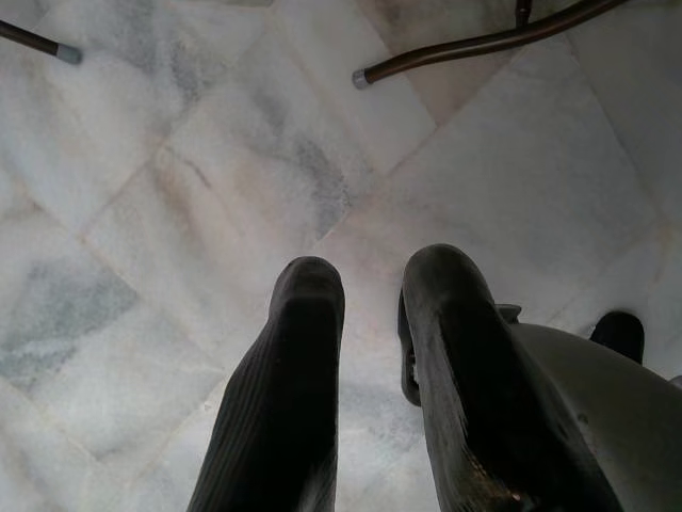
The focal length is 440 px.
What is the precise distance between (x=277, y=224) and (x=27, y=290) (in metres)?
0.410

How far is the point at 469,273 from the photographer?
0.345 feet

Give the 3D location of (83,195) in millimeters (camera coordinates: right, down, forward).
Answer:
(-400, -90, 682)

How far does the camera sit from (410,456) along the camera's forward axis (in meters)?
0.670

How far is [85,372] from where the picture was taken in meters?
0.698

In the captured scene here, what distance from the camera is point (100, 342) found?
0.693 meters

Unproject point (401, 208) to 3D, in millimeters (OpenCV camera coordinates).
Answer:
(84, -68, 656)

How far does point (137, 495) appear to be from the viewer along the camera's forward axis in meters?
0.706

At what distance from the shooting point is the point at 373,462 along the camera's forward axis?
0.674m

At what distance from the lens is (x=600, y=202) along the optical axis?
2.099 feet

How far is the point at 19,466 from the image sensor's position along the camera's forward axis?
2.348ft

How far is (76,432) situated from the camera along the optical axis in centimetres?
70.6

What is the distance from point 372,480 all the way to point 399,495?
0.153ft

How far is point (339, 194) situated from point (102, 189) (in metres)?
0.363

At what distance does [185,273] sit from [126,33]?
374 millimetres

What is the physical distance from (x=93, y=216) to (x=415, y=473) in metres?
0.629

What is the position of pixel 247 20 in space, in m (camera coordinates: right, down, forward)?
(-0.143, -0.347, 0.659)

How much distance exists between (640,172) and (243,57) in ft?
1.974
